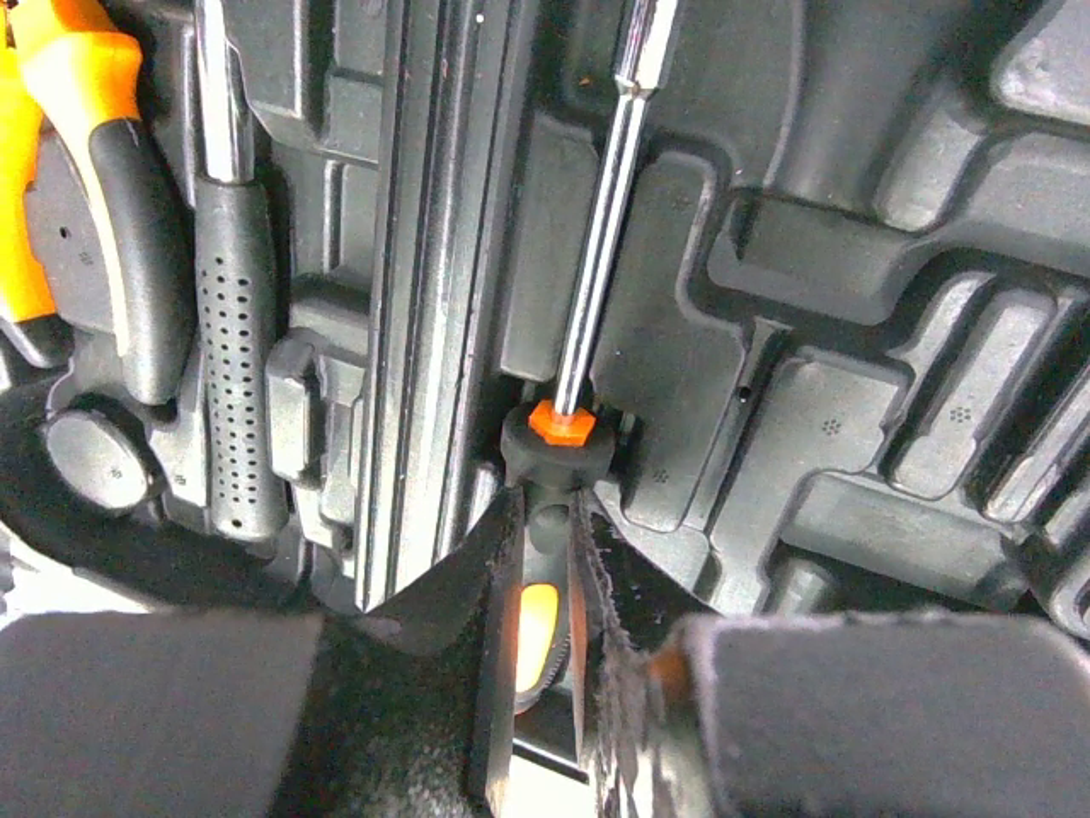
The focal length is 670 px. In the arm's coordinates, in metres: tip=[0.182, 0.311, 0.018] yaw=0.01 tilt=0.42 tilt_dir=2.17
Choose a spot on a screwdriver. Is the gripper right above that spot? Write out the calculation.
Screwdriver: pixel (235, 263)
Spot straight below the gripper: (547, 499)
Error right in the picture ≈ -0.064 m
Error up in the picture ≈ 0.051 m
Picture right, in the arm's axes = (cos(yaw), sin(yaw)) = (cos(0.01), sin(0.01)) = (1.000, 0.010)
Picture up, in the arm's axes = (-sin(yaw), cos(yaw)) = (-0.010, 1.000)
Move = error right × picture right + error up × picture up = -0.064 × (1.000, 0.010) + 0.051 × (-0.010, 1.000) = (-0.065, 0.050) m
Goal = tip + move = (0.182, 0.311) + (-0.065, 0.050) = (0.117, 0.361) m
Distance to move = √((-0.065)² + 0.050²) = 0.082 m
Lined up (within 0.02 m)? 0.082 ≥ 0.02, so no
